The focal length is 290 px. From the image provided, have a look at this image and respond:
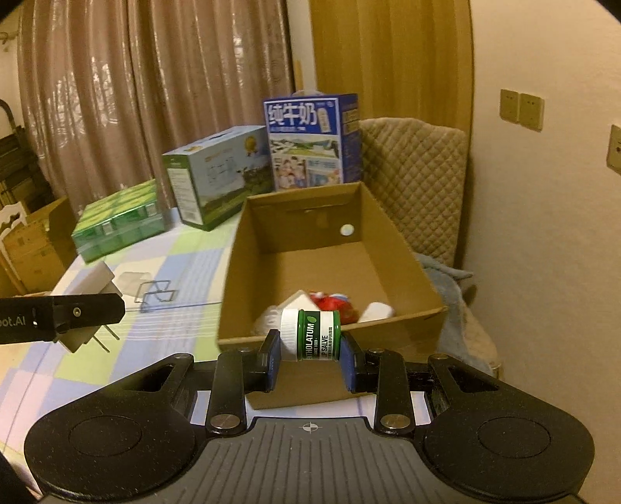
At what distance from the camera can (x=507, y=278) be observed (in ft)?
2.425

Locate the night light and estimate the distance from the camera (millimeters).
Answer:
(91,285), 141 millimeters

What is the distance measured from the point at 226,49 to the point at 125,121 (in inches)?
28.42

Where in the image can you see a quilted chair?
(415,175)

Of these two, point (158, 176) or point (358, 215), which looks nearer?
point (358, 215)

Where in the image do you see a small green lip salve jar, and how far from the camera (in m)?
(311,335), 0.136 m

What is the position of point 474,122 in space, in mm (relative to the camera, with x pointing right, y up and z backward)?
(530, 469, -739)

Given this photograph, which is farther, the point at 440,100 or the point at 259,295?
the point at 440,100

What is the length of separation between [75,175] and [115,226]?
1.396 meters

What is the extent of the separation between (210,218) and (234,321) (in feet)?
1.437

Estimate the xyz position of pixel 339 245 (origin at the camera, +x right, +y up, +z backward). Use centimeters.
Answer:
(5.9, 4.6, -57.8)

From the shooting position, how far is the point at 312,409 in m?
0.311

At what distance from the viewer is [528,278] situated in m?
0.638

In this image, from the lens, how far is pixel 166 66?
1.147m

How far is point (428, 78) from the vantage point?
26.26 inches

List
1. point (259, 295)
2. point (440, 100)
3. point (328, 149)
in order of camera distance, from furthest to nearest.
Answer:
point (440, 100)
point (328, 149)
point (259, 295)

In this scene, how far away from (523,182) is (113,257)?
1.105m

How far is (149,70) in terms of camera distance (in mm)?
1126

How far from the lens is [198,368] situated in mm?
88

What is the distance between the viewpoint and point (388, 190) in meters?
0.798
